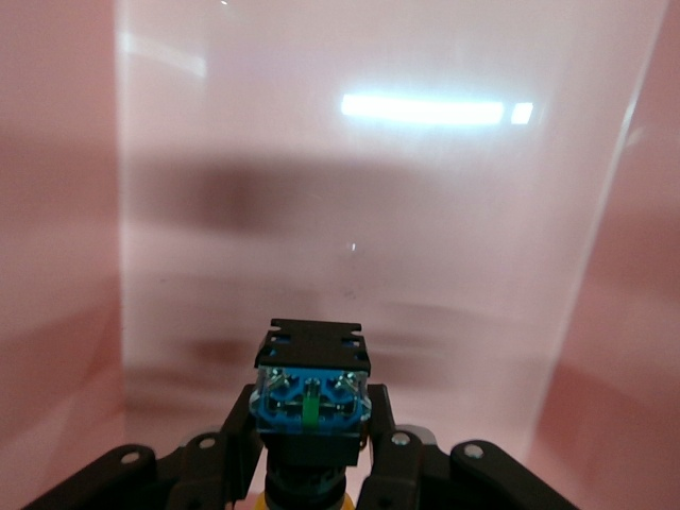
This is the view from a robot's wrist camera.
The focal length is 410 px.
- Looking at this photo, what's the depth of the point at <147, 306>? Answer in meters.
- approx. 0.215 meters
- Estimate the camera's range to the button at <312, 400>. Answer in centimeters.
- approx. 11.8 centimeters
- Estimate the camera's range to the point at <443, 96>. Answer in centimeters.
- approx. 17.9 centimeters
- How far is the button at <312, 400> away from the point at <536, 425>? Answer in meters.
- approx. 0.148 meters
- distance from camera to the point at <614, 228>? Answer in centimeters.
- approx. 17.3 centimeters
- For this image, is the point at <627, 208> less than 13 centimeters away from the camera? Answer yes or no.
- no
